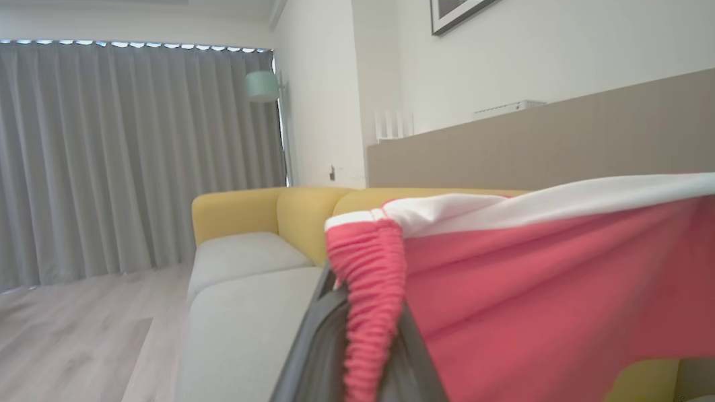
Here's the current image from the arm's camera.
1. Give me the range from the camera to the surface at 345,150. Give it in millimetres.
2025 millimetres
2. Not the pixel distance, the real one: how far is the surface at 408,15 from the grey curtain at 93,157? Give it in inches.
114.7 inches
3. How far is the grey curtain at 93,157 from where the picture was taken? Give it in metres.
2.882 metres
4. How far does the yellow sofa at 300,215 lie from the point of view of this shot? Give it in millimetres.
1893 millimetres
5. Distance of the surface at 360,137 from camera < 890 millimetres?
No
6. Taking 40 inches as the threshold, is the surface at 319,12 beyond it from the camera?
Yes
